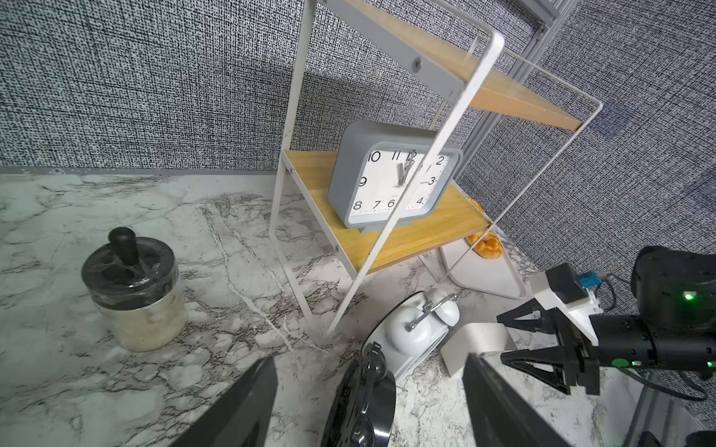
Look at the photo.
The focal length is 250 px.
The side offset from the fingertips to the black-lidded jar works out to 20 cm to the left.
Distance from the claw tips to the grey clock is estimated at 18 cm.
